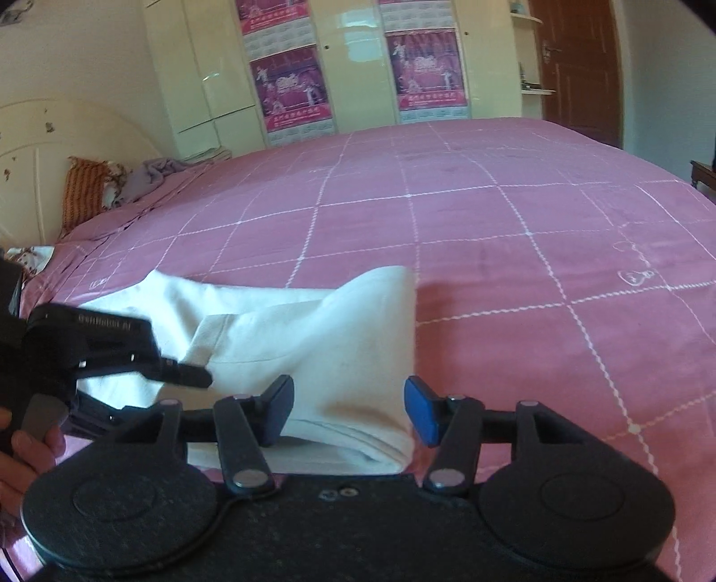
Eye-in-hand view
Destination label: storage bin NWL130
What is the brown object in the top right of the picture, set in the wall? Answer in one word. Door
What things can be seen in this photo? Bed, folded white clothing, pillow, headboard, cupboards, posters, door, grippers
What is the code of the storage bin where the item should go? NWL130
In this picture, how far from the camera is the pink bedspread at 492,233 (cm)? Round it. about 40 centimeters
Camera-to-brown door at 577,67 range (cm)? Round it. about 155 centimeters
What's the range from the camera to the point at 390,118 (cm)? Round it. about 166 centimeters
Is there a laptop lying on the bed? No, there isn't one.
